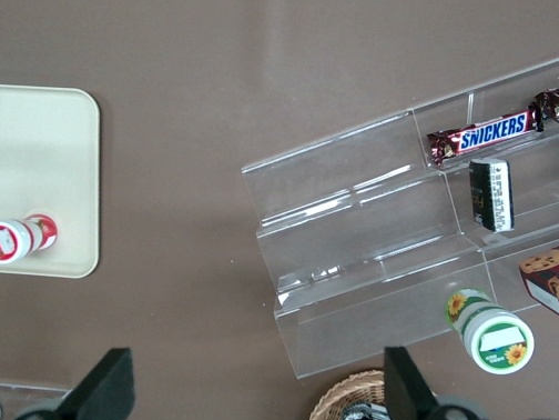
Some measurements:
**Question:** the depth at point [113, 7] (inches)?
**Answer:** 22.4 in

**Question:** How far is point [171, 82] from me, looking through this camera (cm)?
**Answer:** 58.0 cm

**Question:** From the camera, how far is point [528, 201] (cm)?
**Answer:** 57.1 cm

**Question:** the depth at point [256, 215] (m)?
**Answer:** 0.601 m

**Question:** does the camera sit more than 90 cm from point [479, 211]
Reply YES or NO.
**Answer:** NO

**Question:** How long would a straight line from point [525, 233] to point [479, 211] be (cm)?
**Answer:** 10.3 cm

